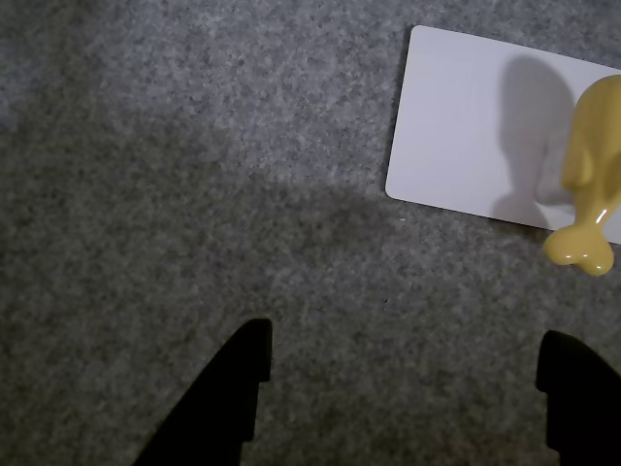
The point at (447, 202) is at a depth of 201 mm.
Between the point at (179, 103) and the point at (182, 92), the distance is 10 mm.
From the lens, the point at (182, 92) is about 210 mm away.
In camera coordinates, the point at (80, 176) has a depth of 212 mm.
As the crow flies, the point at (398, 275) to the point at (447, 202) is 74 mm.
